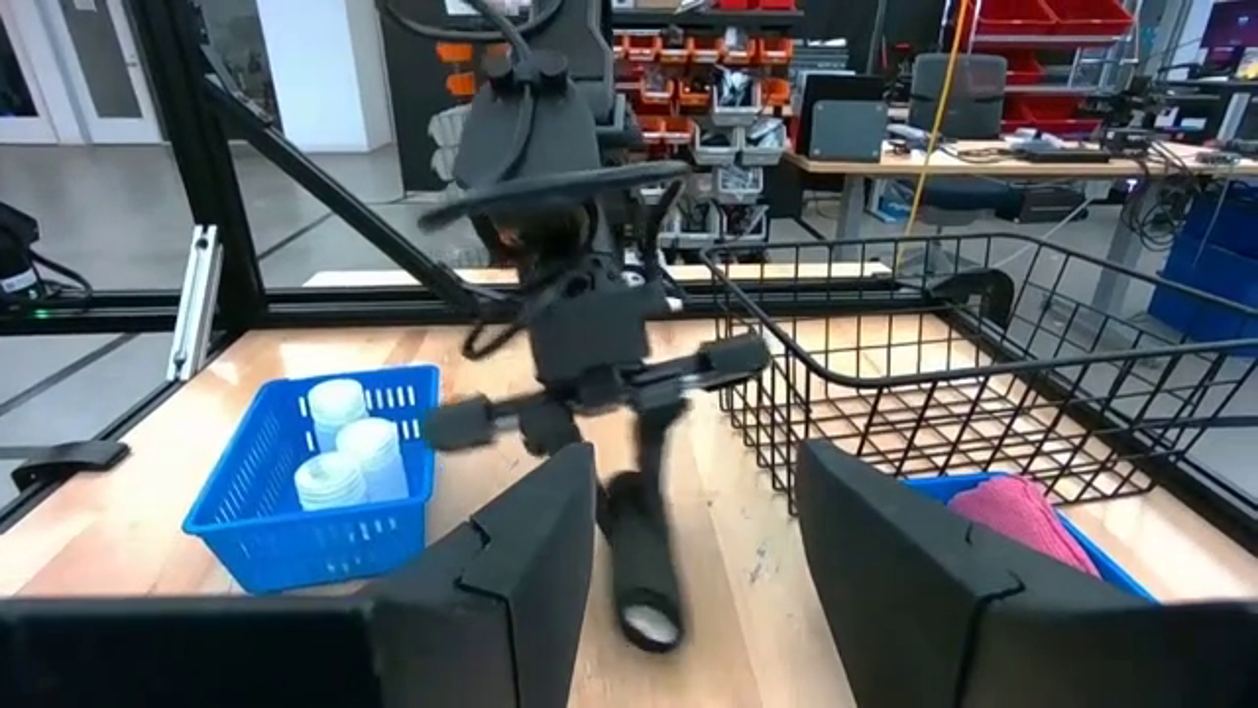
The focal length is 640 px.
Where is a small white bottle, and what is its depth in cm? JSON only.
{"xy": [329, 480], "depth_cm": 32.2}
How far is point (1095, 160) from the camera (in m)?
2.16
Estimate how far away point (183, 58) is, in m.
0.54
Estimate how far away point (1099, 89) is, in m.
2.95
